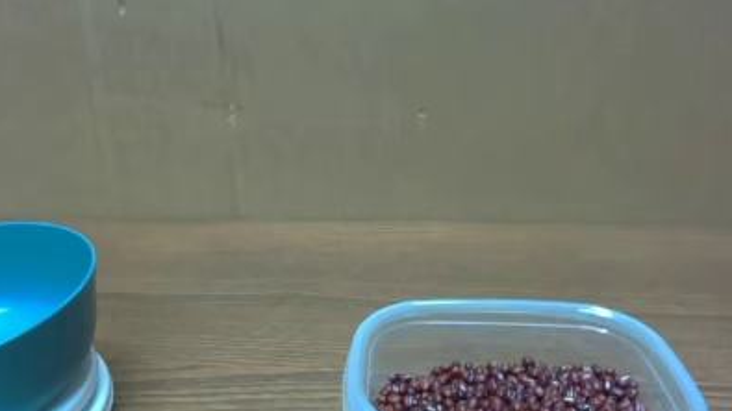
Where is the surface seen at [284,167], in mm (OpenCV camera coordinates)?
(-86, -39, 624)

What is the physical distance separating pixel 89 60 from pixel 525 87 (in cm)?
43.0

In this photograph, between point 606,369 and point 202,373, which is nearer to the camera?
point 606,369

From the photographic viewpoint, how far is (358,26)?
572 millimetres

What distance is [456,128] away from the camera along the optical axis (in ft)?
1.967

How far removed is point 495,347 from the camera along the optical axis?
347mm

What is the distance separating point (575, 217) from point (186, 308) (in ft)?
1.284

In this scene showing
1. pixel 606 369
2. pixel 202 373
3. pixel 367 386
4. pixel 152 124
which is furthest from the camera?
pixel 152 124

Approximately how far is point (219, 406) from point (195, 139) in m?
0.329

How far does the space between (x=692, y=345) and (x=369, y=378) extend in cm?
25.9

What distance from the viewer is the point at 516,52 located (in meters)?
0.572

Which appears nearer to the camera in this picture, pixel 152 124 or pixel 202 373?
pixel 202 373

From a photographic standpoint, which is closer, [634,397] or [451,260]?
[634,397]

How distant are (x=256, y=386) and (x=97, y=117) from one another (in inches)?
14.82

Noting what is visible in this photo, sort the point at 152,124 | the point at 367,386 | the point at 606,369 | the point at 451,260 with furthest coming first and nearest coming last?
the point at 152,124
the point at 451,260
the point at 606,369
the point at 367,386

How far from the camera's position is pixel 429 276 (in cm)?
52.6

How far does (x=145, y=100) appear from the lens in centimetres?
60.7

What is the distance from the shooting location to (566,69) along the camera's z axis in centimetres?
57.4

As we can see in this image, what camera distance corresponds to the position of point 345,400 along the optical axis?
275 mm

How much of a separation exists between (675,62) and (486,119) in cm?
16.9

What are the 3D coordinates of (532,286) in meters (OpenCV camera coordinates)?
(0.137, 0.067, 0.508)

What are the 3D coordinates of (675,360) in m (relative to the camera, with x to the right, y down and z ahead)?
(0.148, 0.075, 0.297)

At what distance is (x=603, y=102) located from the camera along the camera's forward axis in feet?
1.911
